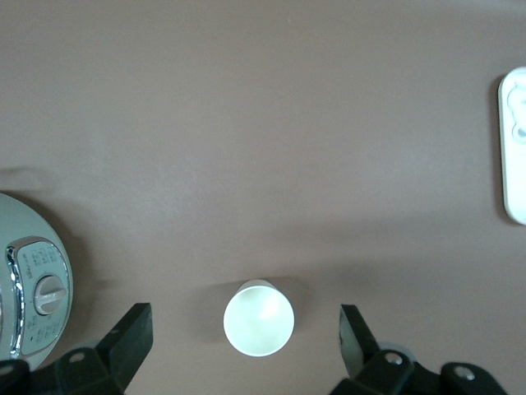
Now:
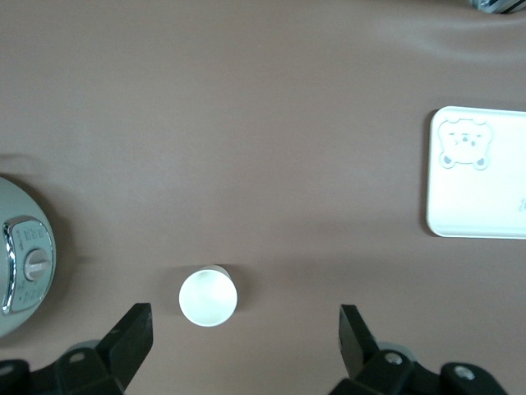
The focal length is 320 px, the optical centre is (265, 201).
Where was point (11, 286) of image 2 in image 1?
[20, 324]
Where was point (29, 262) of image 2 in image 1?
[40, 293]
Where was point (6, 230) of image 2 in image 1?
[10, 256]
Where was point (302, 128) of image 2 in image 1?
[347, 110]
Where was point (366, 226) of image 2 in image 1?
[433, 219]
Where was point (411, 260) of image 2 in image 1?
[491, 256]
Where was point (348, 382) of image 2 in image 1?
on the gripper
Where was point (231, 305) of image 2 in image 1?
[287, 327]
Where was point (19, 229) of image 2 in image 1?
[26, 252]
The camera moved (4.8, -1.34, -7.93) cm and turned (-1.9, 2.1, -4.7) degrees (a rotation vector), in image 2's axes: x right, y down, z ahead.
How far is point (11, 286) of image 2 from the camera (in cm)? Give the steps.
In image 1: (20, 324)
Lens distortion: small
With the camera's turn undone = (20, 324) rotated by (1.9, -2.1, 4.7) degrees = (-5, 294)
Disparity in x = -5 - 11 = -16 px
Pixels from centre = -5 - 265 = -270 px
Depth = (focal length * move right - pixels from centre * move ahead) / disparity = (320 * 4.8 - (-270) * (-7.93)) / (-16) = (1536 - 2141.1) / (-16) = -605.1 / (-16) = 37.8 cm
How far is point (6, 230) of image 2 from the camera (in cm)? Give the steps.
In image 1: (10, 256)
Lens distortion: small
With the camera's turn undone = (10, 256) rotated by (1.9, -2.1, 4.7) degrees = (-12, 225)
Disparity in x = -12 - 6 = -18 px
Pixels from centre = -12 - 265 = -277 px
Depth = (focal length * move right - pixels from centre * move ahead) / disparity = (320 * 4.8 - (-277) * (-7.93)) / (-18) = (1536 - 2196.61) / (-18) = -660.61 / (-18) = 36.7 cm
